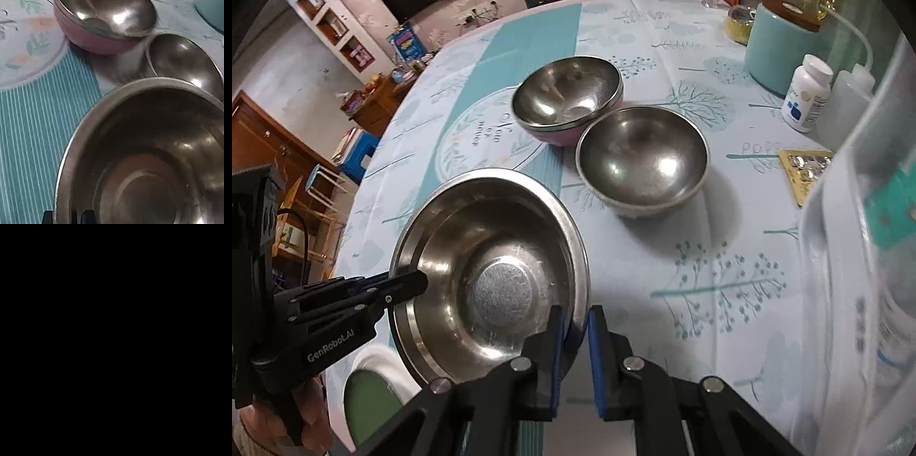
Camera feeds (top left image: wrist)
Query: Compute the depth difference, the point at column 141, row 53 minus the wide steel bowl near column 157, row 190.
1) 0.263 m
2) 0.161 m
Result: 2) 0.161 m
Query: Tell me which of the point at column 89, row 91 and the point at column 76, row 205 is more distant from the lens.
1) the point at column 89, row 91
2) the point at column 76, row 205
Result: 1) the point at column 89, row 91
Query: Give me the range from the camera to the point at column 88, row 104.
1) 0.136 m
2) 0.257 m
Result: 2) 0.257 m
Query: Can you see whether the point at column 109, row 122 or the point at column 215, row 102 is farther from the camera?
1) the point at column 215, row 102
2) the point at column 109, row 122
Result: 1) the point at column 215, row 102
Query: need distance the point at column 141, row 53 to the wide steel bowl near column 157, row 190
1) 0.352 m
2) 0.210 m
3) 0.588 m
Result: 2) 0.210 m
